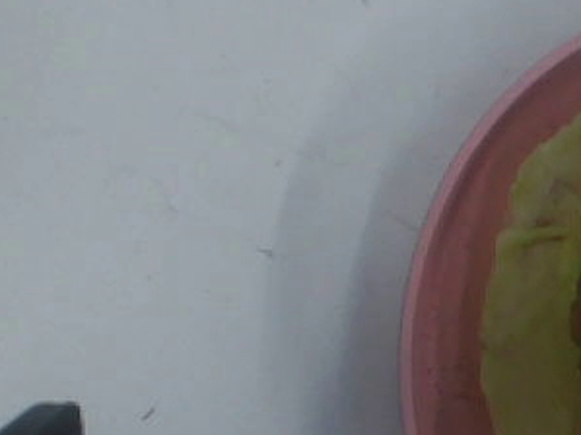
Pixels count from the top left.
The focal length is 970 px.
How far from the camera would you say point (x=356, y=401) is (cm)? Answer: roughly 27.1 centimetres
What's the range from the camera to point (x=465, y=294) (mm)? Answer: roughly 263 millimetres
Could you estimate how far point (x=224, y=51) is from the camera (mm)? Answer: roughly 285 millimetres
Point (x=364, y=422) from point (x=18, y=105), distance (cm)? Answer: roughly 13.2 centimetres
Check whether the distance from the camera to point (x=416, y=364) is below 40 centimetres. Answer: yes
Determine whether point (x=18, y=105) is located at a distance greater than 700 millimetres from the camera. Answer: no
